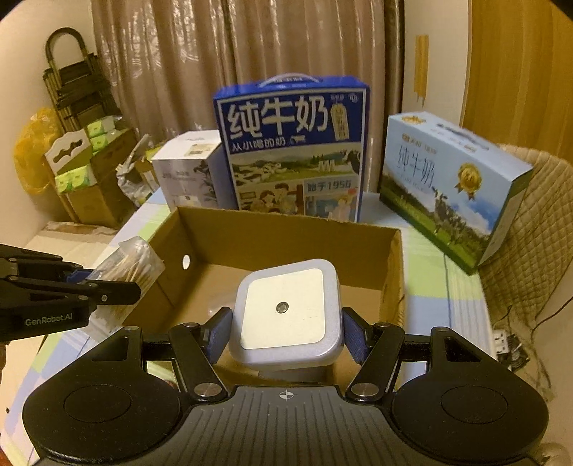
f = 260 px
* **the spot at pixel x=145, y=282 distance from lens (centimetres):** 20
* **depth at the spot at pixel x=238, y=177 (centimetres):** 41
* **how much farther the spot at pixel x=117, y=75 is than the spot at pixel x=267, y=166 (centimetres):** 89
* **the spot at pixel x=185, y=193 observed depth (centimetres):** 47
